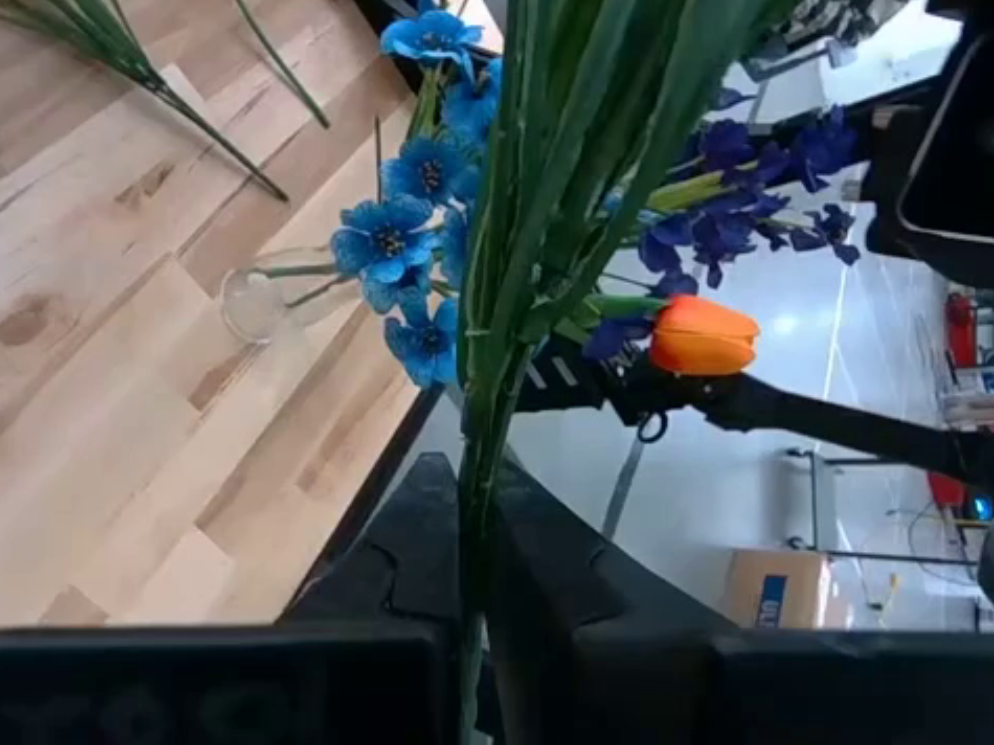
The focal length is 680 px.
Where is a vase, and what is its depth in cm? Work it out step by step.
Position in the image: (287, 291)
Edge pixels: (268, 253), (304, 326)
Size in the image = sqrt((304 - 268)^2 + (326 - 253)^2) = 81 px
Real size: about 6.0 cm
Depth = focal length * real size / size in the image = 680 * 6.0 / 81 = 50.4 cm
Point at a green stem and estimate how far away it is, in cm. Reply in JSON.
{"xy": [306, 97], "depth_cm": 53.8}
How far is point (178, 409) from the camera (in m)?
0.433
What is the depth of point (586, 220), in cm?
8.9
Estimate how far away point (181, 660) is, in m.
0.034
